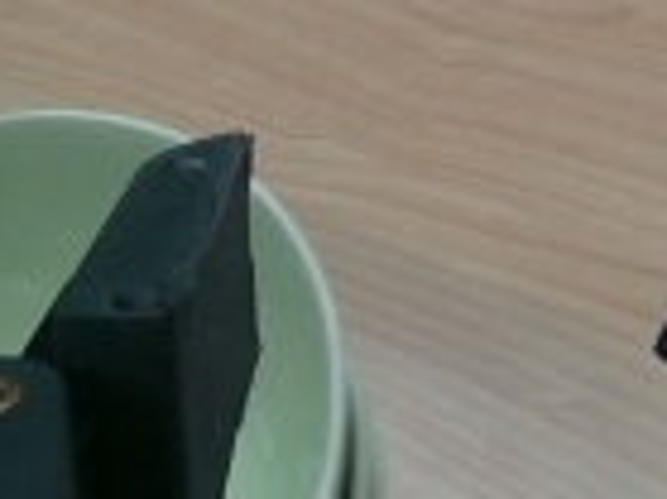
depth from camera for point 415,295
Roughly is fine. 29 centimetres
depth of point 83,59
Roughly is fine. 39 centimetres
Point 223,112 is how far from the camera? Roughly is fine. 35 centimetres
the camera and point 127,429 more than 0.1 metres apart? no
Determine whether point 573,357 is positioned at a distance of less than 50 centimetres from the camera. yes
